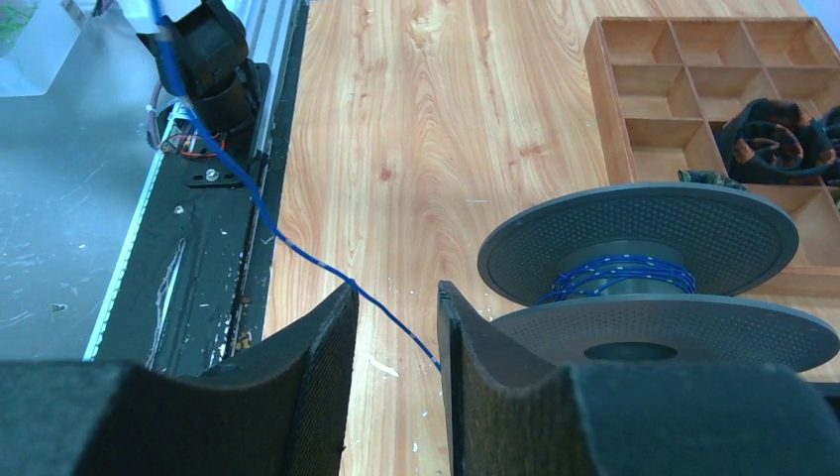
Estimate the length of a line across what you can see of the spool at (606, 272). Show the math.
True size ≈ 19.6 cm
Edges: (478, 268), (770, 278)
Size in pixels = √((770 − 478)² + (278 − 268)²) = 292 px
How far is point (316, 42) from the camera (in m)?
0.602
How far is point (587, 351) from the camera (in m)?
0.274
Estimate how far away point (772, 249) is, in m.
0.255
